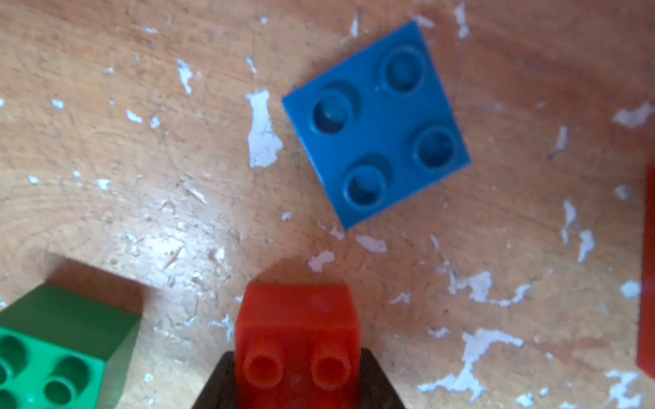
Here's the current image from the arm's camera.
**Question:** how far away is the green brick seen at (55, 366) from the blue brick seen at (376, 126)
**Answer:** It comes to 9.7 centimeters.

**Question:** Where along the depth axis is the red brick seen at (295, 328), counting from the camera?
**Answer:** It's about 7.6 centimeters away.

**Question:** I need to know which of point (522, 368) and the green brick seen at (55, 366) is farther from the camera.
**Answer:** It's point (522, 368).

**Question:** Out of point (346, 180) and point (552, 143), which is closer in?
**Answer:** It looks like point (346, 180) is nearer.

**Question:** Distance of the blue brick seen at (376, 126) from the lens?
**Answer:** 6.8 centimeters from the camera.

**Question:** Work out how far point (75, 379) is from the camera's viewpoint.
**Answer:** 7.4 centimeters from the camera.

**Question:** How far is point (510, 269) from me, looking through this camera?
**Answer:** Maybe 10.1 centimeters.

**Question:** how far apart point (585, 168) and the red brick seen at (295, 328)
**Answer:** Around 9.1 centimeters, point to point.

